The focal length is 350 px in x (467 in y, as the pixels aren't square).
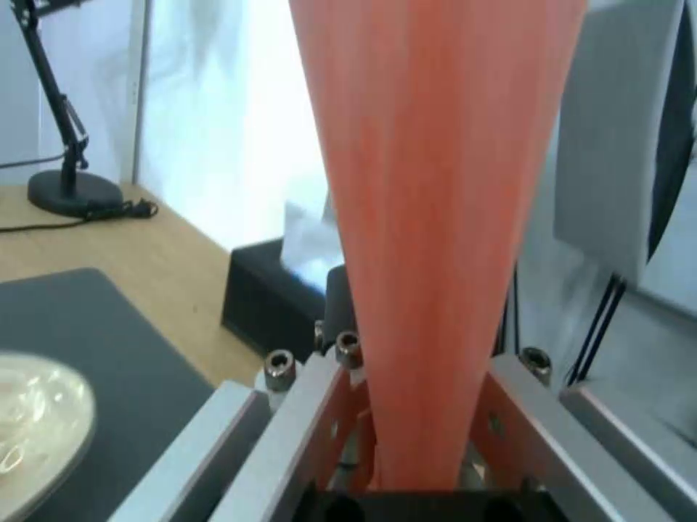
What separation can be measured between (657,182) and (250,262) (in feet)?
4.157

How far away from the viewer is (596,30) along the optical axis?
46.82 inches

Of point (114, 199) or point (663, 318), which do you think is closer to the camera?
point (114, 199)

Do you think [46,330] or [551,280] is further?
[551,280]

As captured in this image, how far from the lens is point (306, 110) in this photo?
0.602 m

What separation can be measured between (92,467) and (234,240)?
0.429m

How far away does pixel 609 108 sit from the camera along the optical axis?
46.38 inches

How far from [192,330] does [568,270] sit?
2.381 meters

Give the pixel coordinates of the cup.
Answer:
[436,217]

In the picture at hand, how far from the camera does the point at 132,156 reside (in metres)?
0.852

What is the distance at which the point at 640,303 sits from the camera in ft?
6.621

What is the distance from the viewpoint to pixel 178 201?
0.796 meters

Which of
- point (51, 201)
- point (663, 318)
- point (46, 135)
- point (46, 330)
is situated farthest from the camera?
point (663, 318)

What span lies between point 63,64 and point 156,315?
2.482ft

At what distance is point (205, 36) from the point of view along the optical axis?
2.312 feet

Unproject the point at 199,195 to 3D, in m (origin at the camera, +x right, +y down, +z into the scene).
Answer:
(-0.324, -0.105, 0.758)

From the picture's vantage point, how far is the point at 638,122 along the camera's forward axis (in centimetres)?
107.2

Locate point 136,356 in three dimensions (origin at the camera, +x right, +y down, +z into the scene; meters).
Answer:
(-0.269, 0.091, 0.442)
